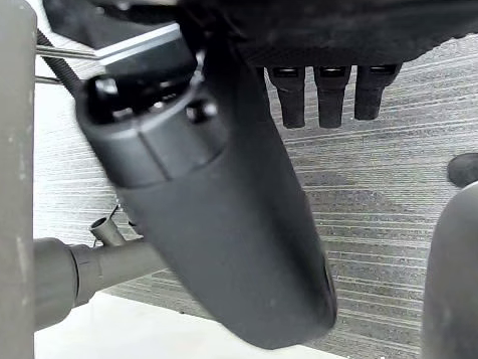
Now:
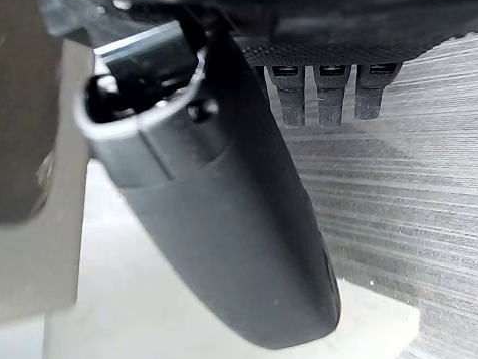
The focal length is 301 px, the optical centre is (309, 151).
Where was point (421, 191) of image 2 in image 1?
[412, 243]
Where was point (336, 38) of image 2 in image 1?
on the gripper
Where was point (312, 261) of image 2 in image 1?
on the gripper
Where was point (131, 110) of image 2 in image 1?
on the gripper
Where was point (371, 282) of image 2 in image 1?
[370, 350]
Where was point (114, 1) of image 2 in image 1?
on the gripper
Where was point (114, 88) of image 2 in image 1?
on the gripper
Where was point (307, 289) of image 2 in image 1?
on the gripper
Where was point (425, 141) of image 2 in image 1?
[408, 188]
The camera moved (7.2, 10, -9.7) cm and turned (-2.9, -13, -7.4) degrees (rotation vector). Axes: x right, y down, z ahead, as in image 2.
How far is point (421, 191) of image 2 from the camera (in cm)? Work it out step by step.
Same point in image 1: (412, 243)
Lens distortion: small
Without the rotation = (412, 243) rotated by (2.9, 13, 7.4) degrees = (480, 254)
Parallax in y = 254 − 191 = 63 px
Pixels from centre = 254 − 151 = 103 px
Depth = (focal length × move down − pixels from centre × move ahead) ÷ parallax = (301 × 10 − 103 × (-9.7)) ÷ 63 = (3010 − (-999.1)) ÷ 63 = 4009.1 ÷ 63 = 63.6 cm
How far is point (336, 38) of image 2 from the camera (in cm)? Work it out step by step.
Same point in image 1: it moves with the camera, so can't triangulate
Estimated depth ≈ 6.4 cm
